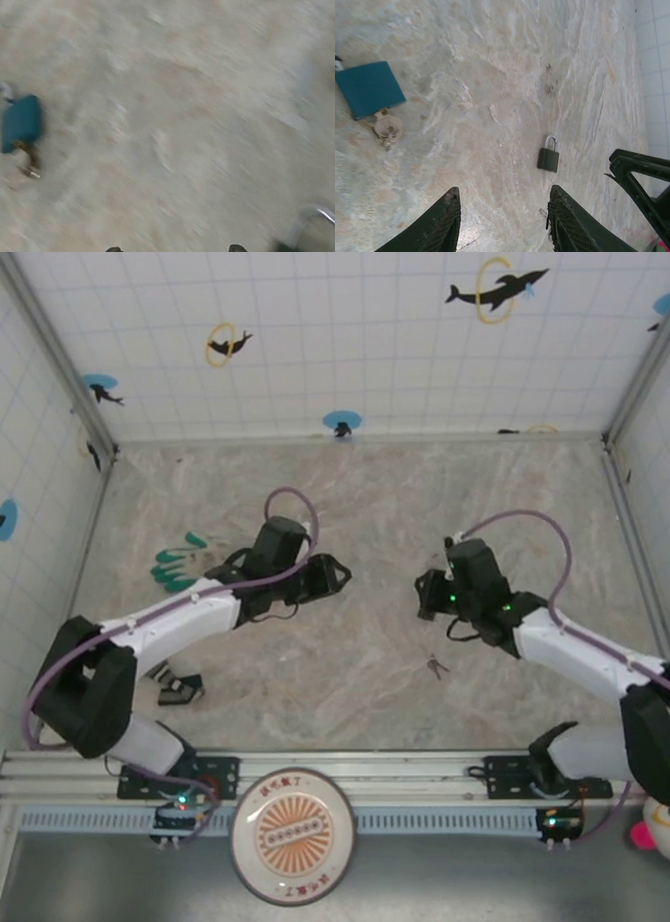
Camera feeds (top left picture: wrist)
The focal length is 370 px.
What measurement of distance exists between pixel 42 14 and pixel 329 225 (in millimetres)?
273

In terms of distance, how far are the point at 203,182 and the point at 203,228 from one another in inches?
0.98

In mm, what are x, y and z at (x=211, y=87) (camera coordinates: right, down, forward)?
(26, -23, 219)

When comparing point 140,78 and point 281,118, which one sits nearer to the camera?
point 281,118

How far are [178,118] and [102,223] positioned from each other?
81 millimetres

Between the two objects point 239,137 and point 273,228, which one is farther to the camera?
point 239,137

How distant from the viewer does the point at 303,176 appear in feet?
0.596

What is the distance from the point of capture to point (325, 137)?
0.182 meters

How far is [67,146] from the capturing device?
10.23 inches

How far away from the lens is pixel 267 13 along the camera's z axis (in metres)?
0.215

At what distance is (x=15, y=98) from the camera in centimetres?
30.1

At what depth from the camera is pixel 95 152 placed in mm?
247

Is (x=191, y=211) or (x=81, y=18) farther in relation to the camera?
(x=81, y=18)

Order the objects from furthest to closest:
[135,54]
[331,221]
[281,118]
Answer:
[135,54]
[281,118]
[331,221]

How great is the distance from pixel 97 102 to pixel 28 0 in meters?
0.142

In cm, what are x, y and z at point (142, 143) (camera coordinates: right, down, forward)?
(-1.6, 1.1, 23.1)

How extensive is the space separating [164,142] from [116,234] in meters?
0.063

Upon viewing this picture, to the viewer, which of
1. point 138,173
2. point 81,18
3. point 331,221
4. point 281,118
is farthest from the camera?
point 81,18

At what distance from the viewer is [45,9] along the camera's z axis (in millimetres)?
314

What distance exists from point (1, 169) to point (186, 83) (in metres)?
0.165

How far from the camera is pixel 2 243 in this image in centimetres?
26.4

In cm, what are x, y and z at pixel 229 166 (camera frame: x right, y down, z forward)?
(3.4, 2.2, 20.1)

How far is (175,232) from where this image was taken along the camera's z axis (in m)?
0.205
